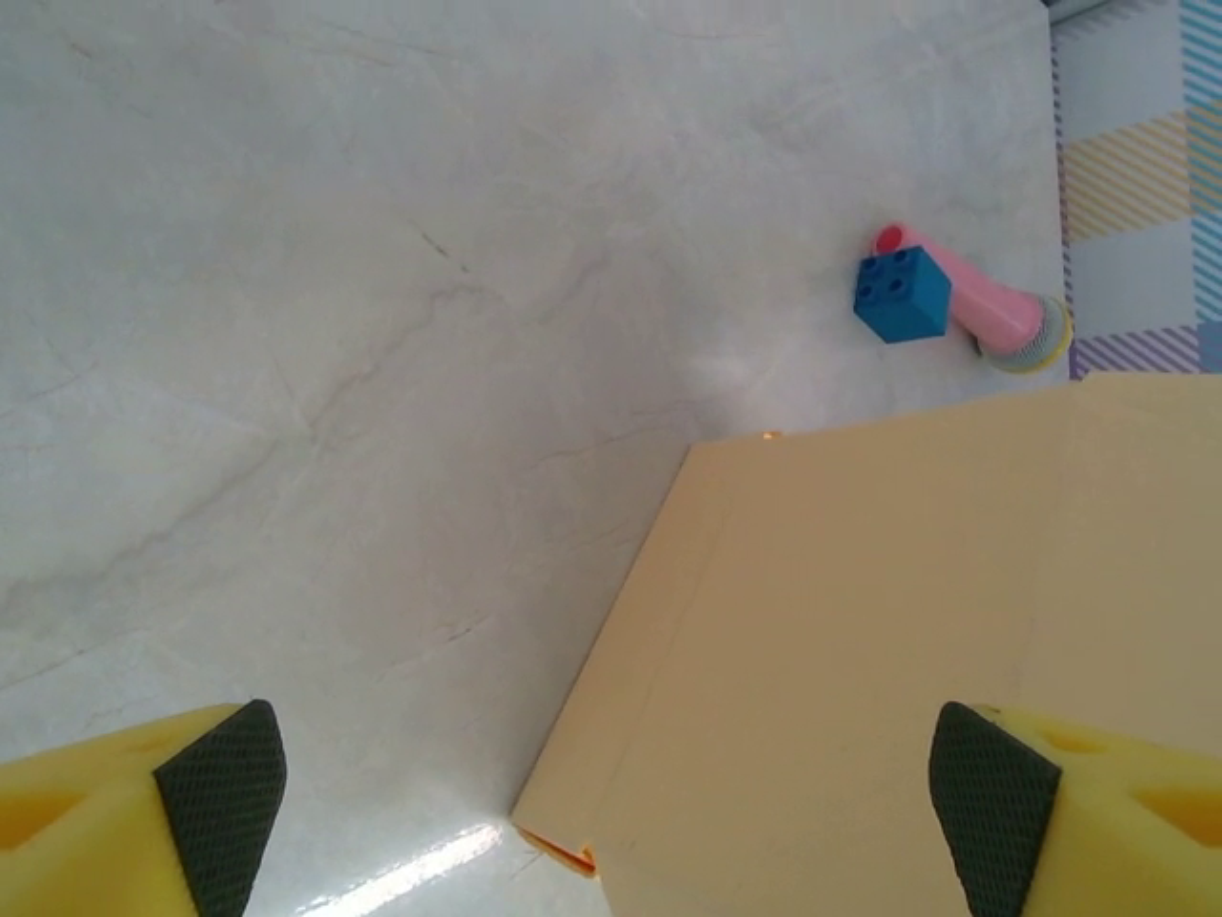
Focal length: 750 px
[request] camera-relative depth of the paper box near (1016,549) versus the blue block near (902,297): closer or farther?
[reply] Closer.
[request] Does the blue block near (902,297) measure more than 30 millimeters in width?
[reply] Yes.
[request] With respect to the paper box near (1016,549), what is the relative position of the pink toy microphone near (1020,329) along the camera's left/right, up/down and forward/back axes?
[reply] Right by 155 millimeters, up by 98 millimeters, forward by 272 millimeters.
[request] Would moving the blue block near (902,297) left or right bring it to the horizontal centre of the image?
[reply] Left.
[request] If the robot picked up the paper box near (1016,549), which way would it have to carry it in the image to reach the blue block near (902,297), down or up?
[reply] Up.
